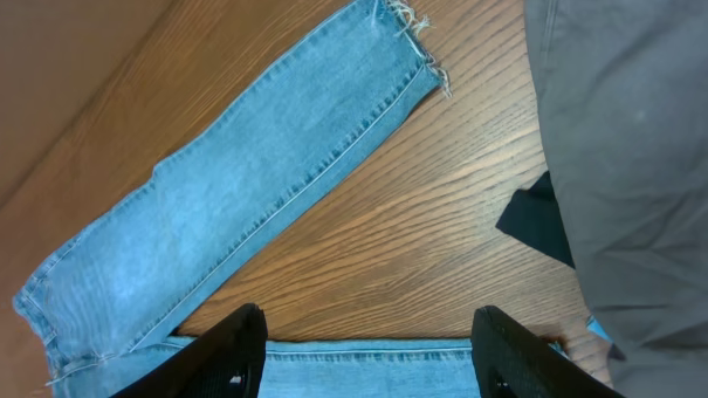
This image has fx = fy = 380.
Question: What horizontal-and-vertical displacement aligns the gripper with the grey trousers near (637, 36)? [cm] Reply in plain English.
Answer: Lining the jaws up with the grey trousers requires a translation of 19.2cm to the right and 5.6cm up.

